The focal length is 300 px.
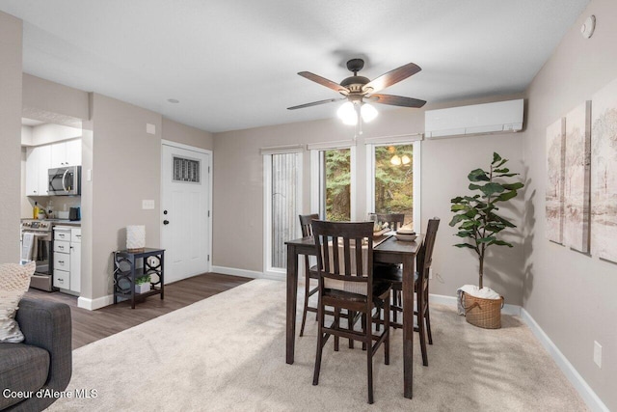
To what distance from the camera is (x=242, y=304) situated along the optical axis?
11.8 feet

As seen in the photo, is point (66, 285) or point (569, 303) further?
point (66, 285)

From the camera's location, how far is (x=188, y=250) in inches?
193

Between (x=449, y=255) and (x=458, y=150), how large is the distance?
1297 mm

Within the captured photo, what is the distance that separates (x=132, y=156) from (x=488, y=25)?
4.03 meters

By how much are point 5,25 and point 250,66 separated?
1703 millimetres

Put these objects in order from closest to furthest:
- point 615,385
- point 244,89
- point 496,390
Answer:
point 615,385 → point 496,390 → point 244,89

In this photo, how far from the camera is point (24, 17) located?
2068 mm

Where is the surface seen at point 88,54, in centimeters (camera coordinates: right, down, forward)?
(-189, -130, 255)

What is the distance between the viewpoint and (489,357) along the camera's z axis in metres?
2.38

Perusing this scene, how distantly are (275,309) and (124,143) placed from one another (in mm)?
2802

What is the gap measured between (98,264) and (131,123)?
181 cm

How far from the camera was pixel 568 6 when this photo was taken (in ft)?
6.25

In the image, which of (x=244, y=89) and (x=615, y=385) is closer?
(x=615, y=385)

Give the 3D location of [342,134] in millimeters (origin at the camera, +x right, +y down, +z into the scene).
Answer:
(495, -1031, 4297)

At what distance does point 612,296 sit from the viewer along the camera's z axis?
1629mm

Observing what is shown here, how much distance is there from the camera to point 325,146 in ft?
14.4

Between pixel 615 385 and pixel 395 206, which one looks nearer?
pixel 615 385

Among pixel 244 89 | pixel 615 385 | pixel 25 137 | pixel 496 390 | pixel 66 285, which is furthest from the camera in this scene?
pixel 25 137

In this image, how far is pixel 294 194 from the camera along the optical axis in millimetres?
4746

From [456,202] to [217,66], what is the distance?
2.80 metres

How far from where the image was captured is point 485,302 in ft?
9.61

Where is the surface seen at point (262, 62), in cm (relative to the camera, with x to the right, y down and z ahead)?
(-41, -130, 269)
